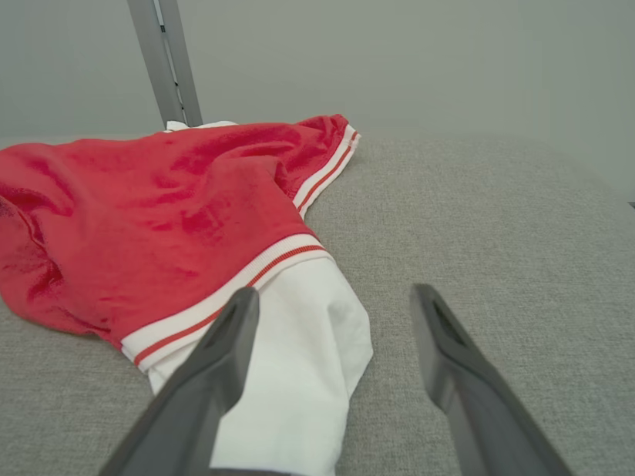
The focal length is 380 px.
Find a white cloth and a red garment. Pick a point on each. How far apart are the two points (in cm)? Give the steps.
White cloth: pixel (280, 430), depth ≈ 14.3 cm
Red garment: pixel (120, 226), depth ≈ 22.4 cm
Gap in the image plane ≈ 13.4 cm
Depth gap = 22.4 - 14.3 = 8.1 cm
Total distance = √(gap in the image plane² + depth gap²) = √(13.4² + 8.1²) = 15.7 cm
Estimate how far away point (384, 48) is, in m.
0.639
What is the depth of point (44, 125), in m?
0.710
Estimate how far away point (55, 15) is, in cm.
59.6
